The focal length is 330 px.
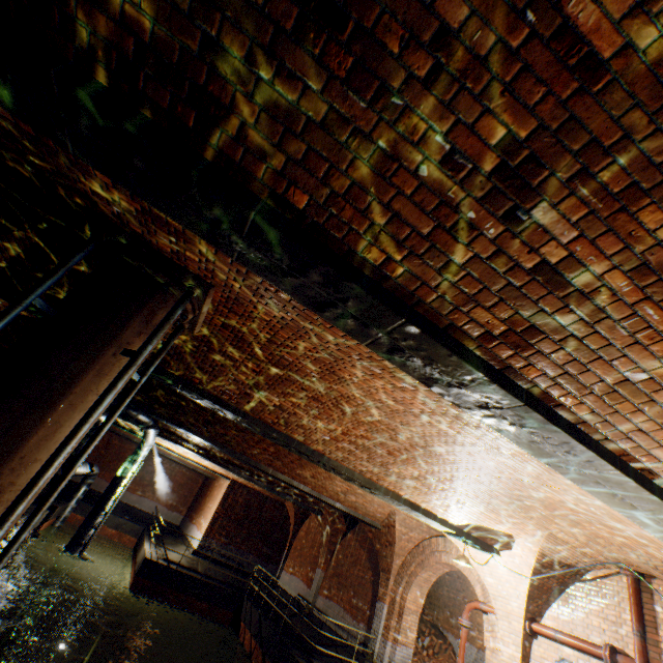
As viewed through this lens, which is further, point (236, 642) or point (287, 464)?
point (236, 642)

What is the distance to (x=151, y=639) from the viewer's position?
13.9 m

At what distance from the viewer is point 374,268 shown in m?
2.32

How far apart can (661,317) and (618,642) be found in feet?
27.6

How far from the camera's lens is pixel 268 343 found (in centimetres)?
455

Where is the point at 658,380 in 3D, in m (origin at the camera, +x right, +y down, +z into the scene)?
(2.35, 0.35, 2.38)

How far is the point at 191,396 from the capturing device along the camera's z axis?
257 inches

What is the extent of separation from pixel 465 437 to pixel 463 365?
2.36 meters

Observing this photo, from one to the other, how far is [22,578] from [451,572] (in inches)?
863

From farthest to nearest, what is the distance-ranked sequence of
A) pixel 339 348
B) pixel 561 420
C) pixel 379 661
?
pixel 379 661 > pixel 339 348 > pixel 561 420

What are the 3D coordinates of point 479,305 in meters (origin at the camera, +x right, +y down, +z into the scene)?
(1.03, -0.18, 2.31)

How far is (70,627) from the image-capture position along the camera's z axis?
1744cm

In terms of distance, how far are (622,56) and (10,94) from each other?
127 inches

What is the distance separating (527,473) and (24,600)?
26816 millimetres

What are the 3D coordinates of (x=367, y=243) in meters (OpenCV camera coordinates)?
(0.24, -0.58, 2.20)

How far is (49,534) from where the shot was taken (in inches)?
722

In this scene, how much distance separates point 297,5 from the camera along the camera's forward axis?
1.49 m

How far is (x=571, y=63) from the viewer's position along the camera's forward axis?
138 cm

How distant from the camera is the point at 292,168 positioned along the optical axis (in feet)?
6.50

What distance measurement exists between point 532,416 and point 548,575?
7.68 metres

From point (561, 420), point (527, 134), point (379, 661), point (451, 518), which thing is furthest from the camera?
point (379, 661)

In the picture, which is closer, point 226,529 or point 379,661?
point 379,661

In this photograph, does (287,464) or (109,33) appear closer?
(109,33)
